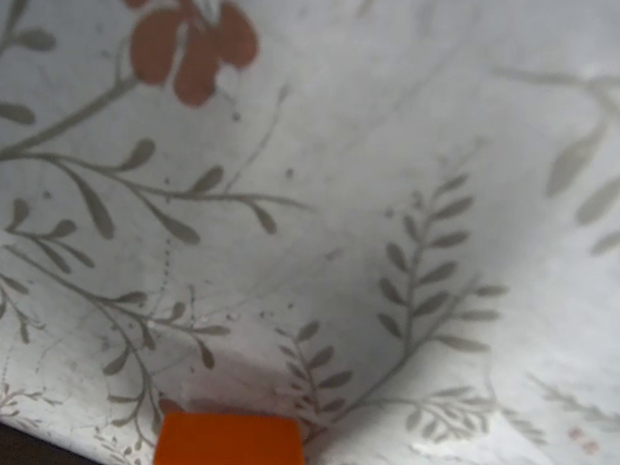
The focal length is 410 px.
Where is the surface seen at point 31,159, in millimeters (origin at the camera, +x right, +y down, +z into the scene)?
(-47, -12, 63)

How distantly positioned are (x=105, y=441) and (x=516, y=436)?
0.334 ft

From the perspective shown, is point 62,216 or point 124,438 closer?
point 62,216

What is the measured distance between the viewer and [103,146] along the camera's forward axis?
0.06 metres

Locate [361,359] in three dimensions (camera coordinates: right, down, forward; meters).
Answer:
(0.009, 0.022, 0.076)

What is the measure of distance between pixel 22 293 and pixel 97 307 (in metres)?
0.02

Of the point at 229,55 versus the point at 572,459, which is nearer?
the point at 229,55

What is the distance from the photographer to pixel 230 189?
6.2 centimetres

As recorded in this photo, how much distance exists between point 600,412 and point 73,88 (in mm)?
96

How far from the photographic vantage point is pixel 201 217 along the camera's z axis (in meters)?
0.07

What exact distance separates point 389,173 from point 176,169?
0.101ft

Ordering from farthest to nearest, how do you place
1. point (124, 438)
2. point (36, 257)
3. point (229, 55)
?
point (124, 438) > point (36, 257) > point (229, 55)

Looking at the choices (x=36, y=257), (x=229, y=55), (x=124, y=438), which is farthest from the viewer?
(x=124, y=438)

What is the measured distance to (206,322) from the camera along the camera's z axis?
0.253ft

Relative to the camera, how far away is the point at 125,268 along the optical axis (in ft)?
0.24

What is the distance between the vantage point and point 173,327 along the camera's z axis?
0.08 meters

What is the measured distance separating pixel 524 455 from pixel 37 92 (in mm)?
103

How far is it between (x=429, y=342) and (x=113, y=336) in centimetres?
6.4

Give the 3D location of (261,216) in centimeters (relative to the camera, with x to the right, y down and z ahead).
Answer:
(-0.8, -0.2, 6.4)

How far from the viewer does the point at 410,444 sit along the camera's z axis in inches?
3.38

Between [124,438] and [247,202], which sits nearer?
[247,202]

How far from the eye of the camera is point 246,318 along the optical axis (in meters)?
0.07

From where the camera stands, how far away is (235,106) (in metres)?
0.06
